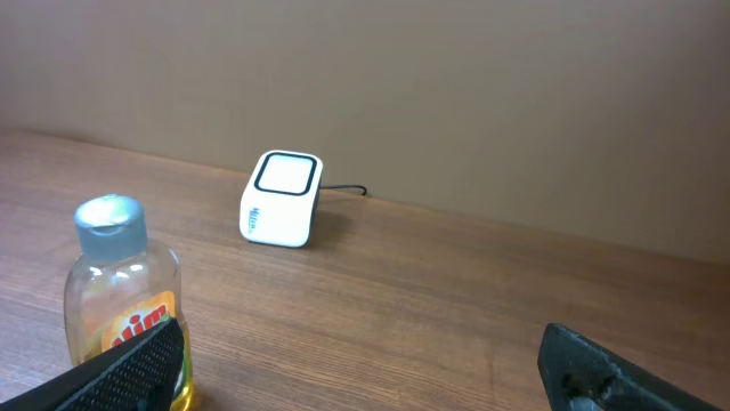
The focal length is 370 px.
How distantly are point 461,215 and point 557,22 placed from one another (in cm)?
30.5

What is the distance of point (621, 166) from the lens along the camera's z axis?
1.778 feet

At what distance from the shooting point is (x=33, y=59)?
67.7cm

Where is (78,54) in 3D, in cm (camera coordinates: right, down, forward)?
(-50.5, -26.8, 65.3)

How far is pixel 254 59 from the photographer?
1.939ft

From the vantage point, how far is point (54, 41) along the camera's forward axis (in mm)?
654

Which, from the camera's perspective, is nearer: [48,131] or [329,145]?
[329,145]

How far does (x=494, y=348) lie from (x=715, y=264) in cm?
47.6

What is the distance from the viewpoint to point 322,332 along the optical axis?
34.8 cm

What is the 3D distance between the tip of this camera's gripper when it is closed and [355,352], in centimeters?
25.7

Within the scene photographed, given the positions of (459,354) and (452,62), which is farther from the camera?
(452,62)

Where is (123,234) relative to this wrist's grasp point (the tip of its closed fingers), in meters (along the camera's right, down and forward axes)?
(-0.122, -0.019, 0.095)

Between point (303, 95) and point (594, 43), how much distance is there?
1.375 feet

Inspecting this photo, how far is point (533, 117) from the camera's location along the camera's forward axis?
0.539 m

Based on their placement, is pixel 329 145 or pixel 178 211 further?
pixel 329 145

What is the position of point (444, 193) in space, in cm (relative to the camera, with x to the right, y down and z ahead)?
(13.8, -1.8, 61.7)

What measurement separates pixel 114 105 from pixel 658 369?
0.884m

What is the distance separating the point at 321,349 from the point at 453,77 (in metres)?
0.416

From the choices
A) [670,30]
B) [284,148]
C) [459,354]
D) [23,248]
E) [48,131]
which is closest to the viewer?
[459,354]

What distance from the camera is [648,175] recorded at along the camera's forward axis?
539 mm

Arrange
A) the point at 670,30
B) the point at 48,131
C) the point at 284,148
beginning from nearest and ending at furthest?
the point at 670,30 < the point at 284,148 < the point at 48,131

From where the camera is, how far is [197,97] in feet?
2.098

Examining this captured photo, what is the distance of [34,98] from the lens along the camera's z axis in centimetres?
71.1

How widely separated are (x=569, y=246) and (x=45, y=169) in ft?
2.759

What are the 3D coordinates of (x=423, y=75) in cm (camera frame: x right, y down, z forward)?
(9.2, -19.0, 54.7)

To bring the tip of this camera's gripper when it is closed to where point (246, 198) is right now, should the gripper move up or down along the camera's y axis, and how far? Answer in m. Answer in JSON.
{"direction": "up", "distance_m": 0.043}

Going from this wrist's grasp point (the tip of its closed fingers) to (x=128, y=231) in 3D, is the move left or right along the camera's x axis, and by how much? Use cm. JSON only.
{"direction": "left", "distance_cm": 12.1}
